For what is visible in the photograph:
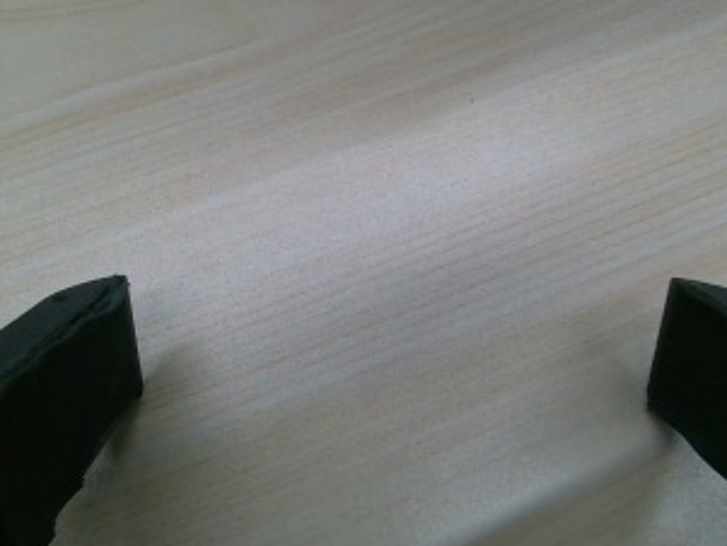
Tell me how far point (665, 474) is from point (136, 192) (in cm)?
12.0

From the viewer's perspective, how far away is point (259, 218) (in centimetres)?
11.4

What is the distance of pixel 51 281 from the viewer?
106mm

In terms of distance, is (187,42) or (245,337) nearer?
(245,337)

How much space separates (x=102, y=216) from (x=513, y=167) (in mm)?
93

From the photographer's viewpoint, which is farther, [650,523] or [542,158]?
[542,158]

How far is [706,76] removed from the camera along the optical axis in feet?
0.445

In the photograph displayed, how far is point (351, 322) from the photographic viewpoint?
0.343 ft

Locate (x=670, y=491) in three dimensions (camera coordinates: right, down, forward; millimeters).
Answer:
(54, 38, 93)

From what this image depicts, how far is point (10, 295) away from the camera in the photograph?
105 millimetres

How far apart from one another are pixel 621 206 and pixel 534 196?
19mm

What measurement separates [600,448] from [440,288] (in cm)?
4.1

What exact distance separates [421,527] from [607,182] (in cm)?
8.5

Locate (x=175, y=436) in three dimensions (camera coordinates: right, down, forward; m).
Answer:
(-0.034, 0.030, 0.094)

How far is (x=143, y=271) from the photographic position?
10.8cm

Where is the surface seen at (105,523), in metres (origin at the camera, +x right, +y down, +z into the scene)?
(-0.044, 0.043, 0.088)

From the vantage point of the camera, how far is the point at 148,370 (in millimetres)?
99

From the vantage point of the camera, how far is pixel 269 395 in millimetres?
98

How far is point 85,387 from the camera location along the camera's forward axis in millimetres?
71

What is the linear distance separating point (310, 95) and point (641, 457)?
10.5 centimetres
